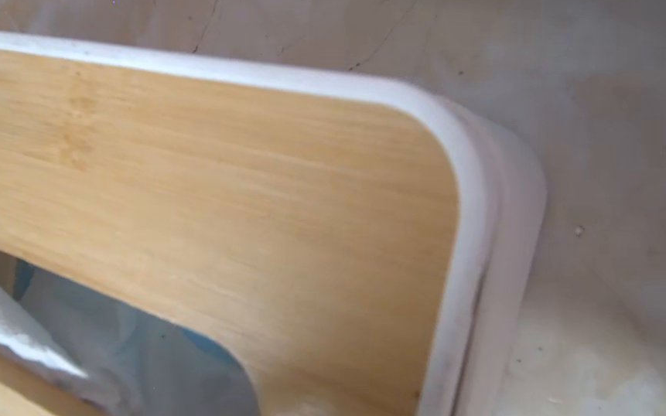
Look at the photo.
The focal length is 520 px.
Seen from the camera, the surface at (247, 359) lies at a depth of 9.3 cm.
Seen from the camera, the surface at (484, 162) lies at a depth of 8.1 cm.
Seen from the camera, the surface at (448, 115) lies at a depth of 8.0 cm.
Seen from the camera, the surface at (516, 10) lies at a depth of 15.6 cm.
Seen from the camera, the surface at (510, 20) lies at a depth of 15.7 cm.
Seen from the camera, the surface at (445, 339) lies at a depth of 8.1 cm.
